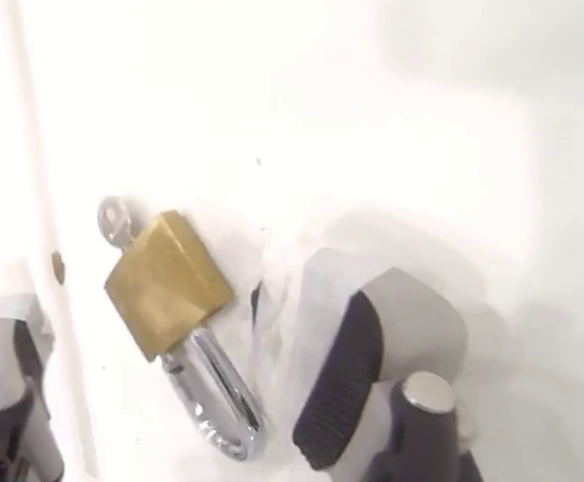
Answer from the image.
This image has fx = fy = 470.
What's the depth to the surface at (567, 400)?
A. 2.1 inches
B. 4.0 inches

B

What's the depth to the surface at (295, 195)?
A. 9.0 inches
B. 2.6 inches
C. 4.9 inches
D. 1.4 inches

C

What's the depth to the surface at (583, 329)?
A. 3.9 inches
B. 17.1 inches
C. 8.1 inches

A

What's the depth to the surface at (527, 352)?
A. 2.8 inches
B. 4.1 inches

B

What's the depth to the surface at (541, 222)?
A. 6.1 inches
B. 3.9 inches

B

